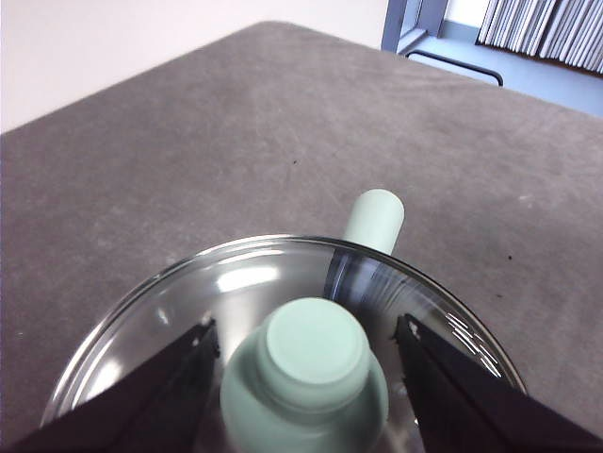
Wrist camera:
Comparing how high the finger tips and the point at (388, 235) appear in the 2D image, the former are lower.
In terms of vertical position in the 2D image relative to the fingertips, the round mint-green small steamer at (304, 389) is further down.
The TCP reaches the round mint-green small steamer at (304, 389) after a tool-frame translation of 0.2 cm to the left, 0.2 cm down and 2.1 cm back.
